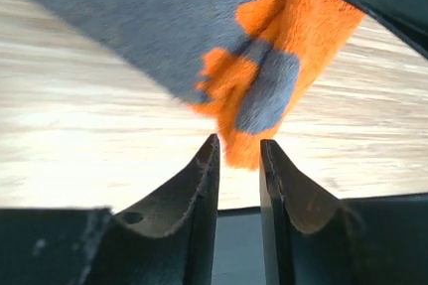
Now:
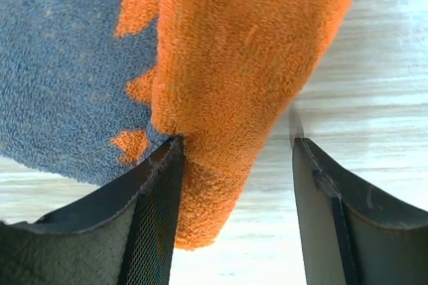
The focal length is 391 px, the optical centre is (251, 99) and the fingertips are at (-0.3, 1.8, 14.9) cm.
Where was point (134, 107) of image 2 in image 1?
[234, 27]
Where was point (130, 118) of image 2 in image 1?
[226, 37]
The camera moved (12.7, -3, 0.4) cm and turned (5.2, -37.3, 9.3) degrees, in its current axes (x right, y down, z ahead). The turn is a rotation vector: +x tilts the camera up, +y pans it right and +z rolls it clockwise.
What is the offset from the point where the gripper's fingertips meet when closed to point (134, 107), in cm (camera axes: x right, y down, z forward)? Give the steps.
Match in image 1: (234, 27)
Lens distortion: small
Corrected for the turn = (234, 27) rotated by (-5.2, 37.3, -9.3) degrees = (508, 34)
Parallax in x = 508 - 134 = 374 px
Pixels from centre = 508 - 251 = 257 px
Depth = (focal length * move right - pixels from centre * move ahead) / parallax = (391 * 12.7 - 257 * 0.4) / 374 = (4965.7 - 102.8) / 374 = 4862.9 / 374 = 13.0 cm
Right of the camera = (x - centre x) * depth / focal length = (134 - 251) * 13.0 / 391 = -3.9 cm
Down from the camera = (y - centre y) * depth / focal length = (107 - 99) * 13.0 / 391 = 0.3 cm
Offset = (right, down, depth) - fingertips = (-3.9, 0.3, 13.0) - (-0.3, 1.8, 14.9) = (-3.6, -1.5, -1.9) cm
Between the fingers? no
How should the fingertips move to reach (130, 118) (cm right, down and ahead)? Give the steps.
Match in image 1: (226, 37)
Lens distortion: small
Corrected for the turn = (226, 37) rotated by (-5.2, 37.3, -9.3) degrees = (499, 48)
Parallax in x = 499 - 130 = 369 px
Pixels from centre = 499 - 251 = 248 px
Depth = (focal length * move right - pixels from centre * move ahead) / parallax = (391 * 12.7 - 248 * 0.4) / 369 = (4965.7 - 99.2) / 369 = 4866.5 / 369 = 13.2 cm
Right of the camera = (x - centre x) * depth / focal length = (130 - 251) * 13.2 / 391 = -4.1 cm
Down from the camera = (y - centre y) * depth / focal length = (118 - 99) * 13.2 / 391 = 0.6 cm
Offset = (right, down, depth) - fingertips = (-4.1, 0.6, 13.2) - (-0.3, 1.8, 14.9) = (-3.8, -1.2, -1.7) cm
Between the fingers? no
